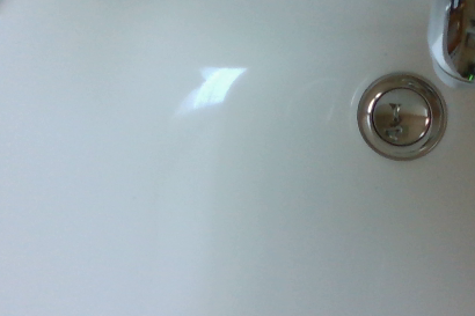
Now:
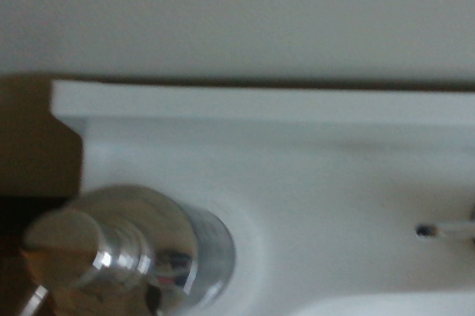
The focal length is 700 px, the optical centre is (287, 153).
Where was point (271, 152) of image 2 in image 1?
out of view
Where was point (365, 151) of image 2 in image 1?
out of view
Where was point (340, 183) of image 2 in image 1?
out of view
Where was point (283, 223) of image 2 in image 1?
out of view
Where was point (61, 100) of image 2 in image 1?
out of view
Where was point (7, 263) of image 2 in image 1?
out of view
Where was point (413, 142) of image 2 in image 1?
out of view
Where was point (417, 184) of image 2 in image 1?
out of view
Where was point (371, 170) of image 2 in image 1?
out of view
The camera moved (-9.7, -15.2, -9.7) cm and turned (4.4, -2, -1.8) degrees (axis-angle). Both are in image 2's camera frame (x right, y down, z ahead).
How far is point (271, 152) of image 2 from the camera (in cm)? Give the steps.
Same point in image 1: out of view, so can't triangulate
Estimated depth: about 41.8 cm
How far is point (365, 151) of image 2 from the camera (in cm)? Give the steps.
Same point in image 1: out of view, so can't triangulate
Estimated depth: about 41.6 cm
